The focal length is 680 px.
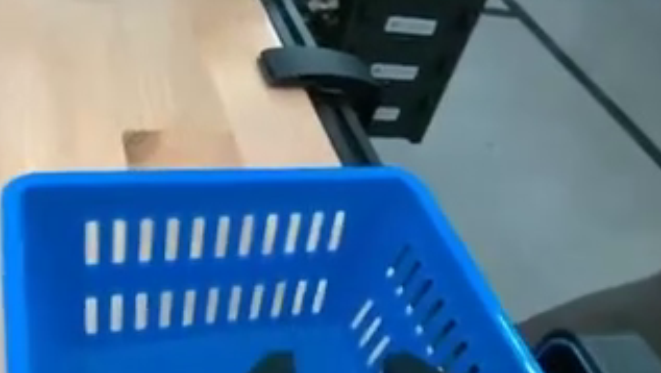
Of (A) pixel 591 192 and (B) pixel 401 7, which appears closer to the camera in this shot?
(B) pixel 401 7

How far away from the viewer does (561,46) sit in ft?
8.23

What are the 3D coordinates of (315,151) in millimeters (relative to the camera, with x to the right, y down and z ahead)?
(-7, -15, 298)

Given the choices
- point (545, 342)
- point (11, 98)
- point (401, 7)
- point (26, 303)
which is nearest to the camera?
point (26, 303)

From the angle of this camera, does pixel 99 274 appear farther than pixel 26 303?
Yes

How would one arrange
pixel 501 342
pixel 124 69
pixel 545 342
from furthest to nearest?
pixel 124 69, pixel 545 342, pixel 501 342

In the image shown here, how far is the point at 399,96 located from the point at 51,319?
0.47 metres

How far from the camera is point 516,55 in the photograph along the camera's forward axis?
2369 mm

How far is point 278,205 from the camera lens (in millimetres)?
186

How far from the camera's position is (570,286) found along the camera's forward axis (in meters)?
1.49

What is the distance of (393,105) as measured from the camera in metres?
0.61

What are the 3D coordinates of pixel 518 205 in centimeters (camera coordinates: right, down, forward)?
(44.8, 4.9, 167.6)

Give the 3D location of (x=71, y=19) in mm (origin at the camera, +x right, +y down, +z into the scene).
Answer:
(-126, -81, 327)

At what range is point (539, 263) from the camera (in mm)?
1522

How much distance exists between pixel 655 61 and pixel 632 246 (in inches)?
47.96

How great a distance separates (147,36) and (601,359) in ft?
0.84

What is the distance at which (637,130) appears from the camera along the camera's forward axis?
7.095 ft

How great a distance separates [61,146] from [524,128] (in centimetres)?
186.0

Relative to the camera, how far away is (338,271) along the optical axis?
0.674ft

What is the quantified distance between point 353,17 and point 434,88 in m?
0.11

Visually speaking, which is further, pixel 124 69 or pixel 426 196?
pixel 124 69

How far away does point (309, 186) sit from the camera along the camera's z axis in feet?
0.61

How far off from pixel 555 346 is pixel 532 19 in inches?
103.50
